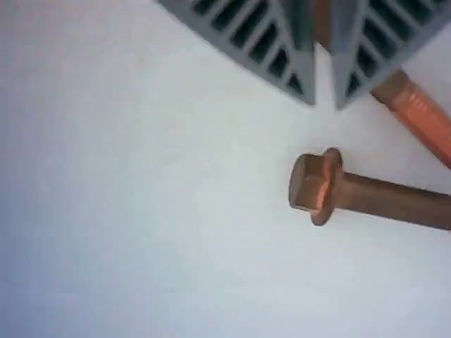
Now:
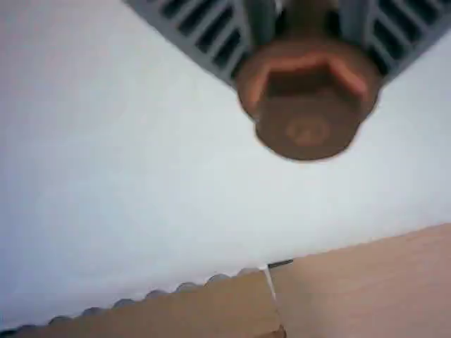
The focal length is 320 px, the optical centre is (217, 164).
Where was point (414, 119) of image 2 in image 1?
out of view
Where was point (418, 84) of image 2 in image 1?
out of view
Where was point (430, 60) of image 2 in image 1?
out of view
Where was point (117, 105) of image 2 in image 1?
out of view
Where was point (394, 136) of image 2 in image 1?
out of view
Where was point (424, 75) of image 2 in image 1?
out of view
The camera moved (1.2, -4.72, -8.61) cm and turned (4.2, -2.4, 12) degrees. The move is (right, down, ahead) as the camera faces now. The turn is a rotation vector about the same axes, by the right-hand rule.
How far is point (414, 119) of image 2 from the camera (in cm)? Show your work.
Same point in image 1: out of view, so can't triangulate
Estimated depth ≈ 30.1 cm
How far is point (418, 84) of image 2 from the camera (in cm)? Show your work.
Same point in image 1: out of view, so can't triangulate
Estimated depth ≈ 31.5 cm
